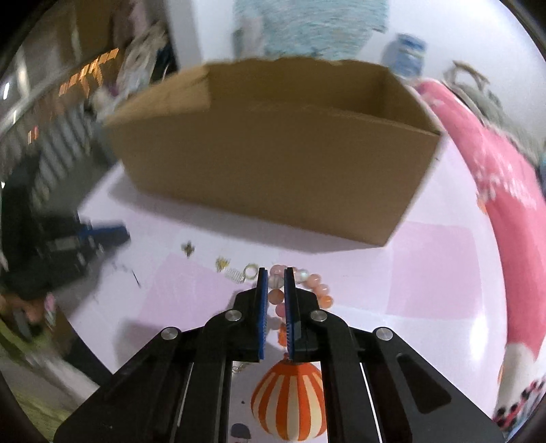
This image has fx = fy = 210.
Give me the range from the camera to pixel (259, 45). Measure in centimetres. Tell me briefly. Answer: By my estimate, pixel (259, 45) is 132.4 centimetres from the camera.
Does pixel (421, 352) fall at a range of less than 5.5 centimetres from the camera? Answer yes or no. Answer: No.
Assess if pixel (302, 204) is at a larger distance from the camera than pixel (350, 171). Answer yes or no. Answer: Yes.
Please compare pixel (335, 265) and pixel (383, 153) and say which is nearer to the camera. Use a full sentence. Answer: Comparing pixel (335, 265) with pixel (383, 153), the nearer to the camera is pixel (383, 153).
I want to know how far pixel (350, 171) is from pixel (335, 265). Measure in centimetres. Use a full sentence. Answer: The segment joining pixel (350, 171) and pixel (335, 265) has a length of 7.4 centimetres.
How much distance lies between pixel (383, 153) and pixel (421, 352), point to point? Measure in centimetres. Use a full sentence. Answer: The direct distance between pixel (383, 153) and pixel (421, 352) works out to 14.5 centimetres.
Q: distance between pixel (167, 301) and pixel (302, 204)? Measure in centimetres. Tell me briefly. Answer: distance from pixel (167, 301) to pixel (302, 204) is roughly 13.8 centimetres
